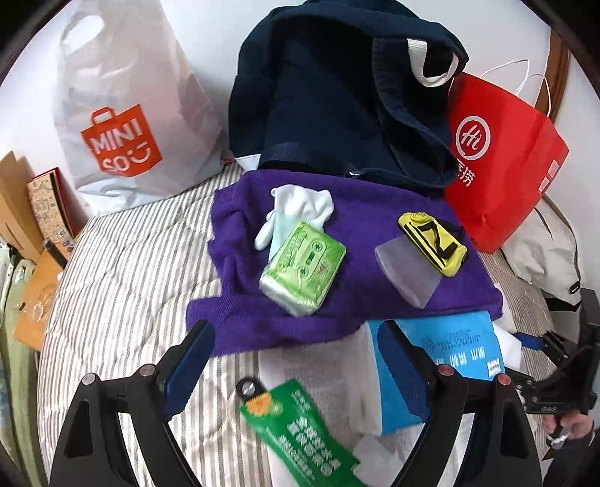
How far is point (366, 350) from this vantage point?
6.16 inches

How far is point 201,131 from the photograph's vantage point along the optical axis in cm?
25.4

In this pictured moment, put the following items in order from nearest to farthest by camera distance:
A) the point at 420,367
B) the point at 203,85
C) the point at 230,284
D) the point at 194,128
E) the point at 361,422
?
1. the point at 420,367
2. the point at 361,422
3. the point at 230,284
4. the point at 194,128
5. the point at 203,85

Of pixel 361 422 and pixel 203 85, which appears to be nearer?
pixel 361 422

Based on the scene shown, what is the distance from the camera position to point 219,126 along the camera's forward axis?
29.7cm

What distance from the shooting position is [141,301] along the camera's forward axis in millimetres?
198

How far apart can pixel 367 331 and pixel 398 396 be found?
55mm

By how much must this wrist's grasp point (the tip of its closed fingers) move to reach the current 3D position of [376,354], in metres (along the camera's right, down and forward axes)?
(0.056, 0.031, 0.013)

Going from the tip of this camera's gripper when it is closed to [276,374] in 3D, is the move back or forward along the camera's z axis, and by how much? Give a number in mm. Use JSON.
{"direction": "forward", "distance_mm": 49}

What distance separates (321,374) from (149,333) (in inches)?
6.53

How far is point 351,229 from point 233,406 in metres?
0.24

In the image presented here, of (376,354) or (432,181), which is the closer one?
(376,354)

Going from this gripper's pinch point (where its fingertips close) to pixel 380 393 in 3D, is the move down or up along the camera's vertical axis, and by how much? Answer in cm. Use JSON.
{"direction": "down", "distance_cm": 5.3}

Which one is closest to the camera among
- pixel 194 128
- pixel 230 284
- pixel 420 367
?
pixel 420 367

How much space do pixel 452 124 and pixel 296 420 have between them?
1.650ft

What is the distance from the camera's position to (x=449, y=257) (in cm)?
25.9

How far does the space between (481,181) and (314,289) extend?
1.064 feet

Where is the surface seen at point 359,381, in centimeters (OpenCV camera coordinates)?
(5.0, 9.6, 15.8)

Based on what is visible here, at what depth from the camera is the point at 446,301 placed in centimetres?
24.1

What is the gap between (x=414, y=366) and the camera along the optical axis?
0.07 meters

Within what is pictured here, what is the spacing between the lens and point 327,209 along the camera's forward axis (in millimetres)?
265

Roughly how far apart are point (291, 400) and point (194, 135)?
1.019ft

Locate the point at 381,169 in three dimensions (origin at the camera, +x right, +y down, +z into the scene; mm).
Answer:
(122, -130, 296)

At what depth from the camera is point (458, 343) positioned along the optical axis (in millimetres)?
149

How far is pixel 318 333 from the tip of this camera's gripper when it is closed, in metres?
0.06

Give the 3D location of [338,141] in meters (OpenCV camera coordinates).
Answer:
(0.064, -0.184, 0.319)

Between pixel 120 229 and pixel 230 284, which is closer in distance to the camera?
pixel 230 284
